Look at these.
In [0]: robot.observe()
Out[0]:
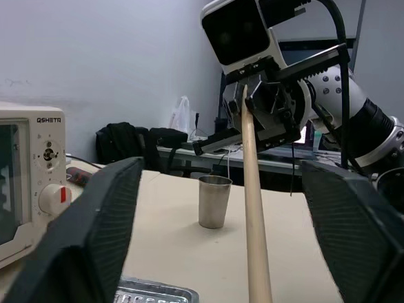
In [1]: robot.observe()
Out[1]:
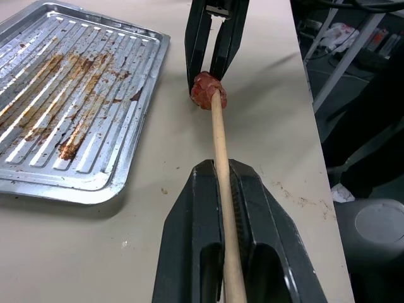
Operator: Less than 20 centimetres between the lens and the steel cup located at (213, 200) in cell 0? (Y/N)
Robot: N
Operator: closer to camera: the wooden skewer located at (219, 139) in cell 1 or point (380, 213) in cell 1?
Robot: The wooden skewer located at (219, 139) in cell 1 is nearer the lens.
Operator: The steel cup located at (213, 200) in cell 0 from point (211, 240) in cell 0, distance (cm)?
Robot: The distance is about 6.9 centimetres.
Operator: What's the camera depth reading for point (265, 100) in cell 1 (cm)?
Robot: Maybe 23.0 centimetres.
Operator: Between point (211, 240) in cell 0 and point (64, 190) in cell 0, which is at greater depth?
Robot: I'd go with point (211, 240) in cell 0.
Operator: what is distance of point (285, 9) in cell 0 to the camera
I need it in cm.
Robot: The depth is 18.9 centimetres.
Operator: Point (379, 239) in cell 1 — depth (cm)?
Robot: 29.8 centimetres from the camera.
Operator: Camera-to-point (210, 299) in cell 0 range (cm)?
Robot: Around 30.3 centimetres.
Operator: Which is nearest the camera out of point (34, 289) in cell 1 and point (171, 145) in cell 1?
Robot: It's point (34, 289) in cell 1.
